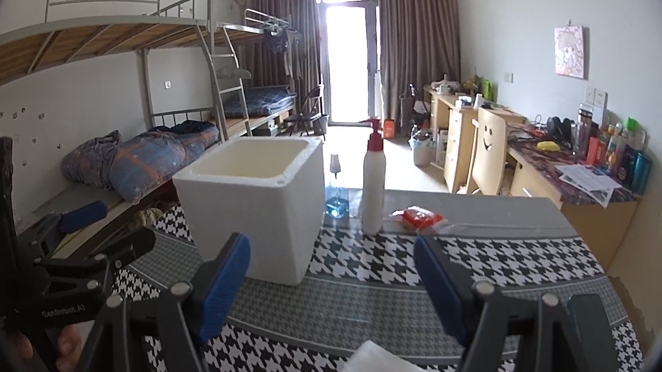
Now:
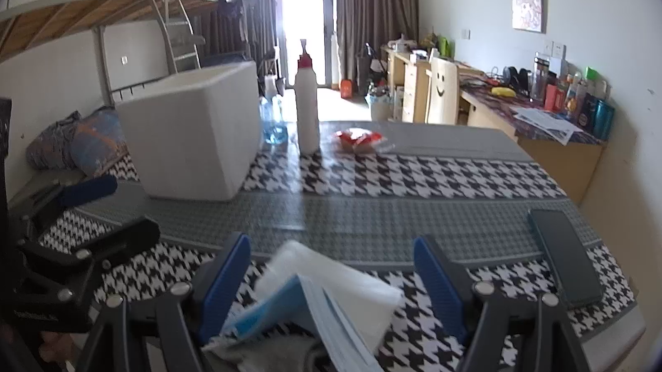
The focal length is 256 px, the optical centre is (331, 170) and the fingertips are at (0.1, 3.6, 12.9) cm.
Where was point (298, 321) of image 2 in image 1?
out of view
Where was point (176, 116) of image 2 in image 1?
[246, 205]
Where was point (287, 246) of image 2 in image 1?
[363, 347]
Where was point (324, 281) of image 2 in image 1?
out of view
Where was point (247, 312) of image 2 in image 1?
out of view
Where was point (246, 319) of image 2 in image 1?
out of view
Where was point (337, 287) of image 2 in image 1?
out of view
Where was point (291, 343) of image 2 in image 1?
out of view
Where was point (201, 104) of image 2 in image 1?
[277, 204]
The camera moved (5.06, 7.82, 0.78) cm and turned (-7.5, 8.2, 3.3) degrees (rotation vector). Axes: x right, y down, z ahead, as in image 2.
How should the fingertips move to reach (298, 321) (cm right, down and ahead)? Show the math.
In image 1: out of view, so can't triangulate
Depth ≈ 17.3 cm
Right of the camera ≈ -2.6 cm
Down from the camera ≈ 11.9 cm
From the fingertips = (right, down, depth) - fingertips = (-2.6, 11.9, 17.3) - (0.1, 3.6, 12.9) = (-2.7, 8.3, 4.4) cm
Between the fingers? no
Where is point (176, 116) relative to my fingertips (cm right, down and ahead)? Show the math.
In image 1: (246, 205)
Lens distortion: too large to triangulate
Depth ≈ 25.6 cm
Right of the camera ≈ -18.2 cm
Down from the camera ≈ -6.3 cm
From the fingertips = (right, down, depth) - fingertips = (-18.2, -6.3, 25.6) - (0.1, 3.6, 12.9) = (-18.3, -9.9, 12.7) cm
Between the fingers? no
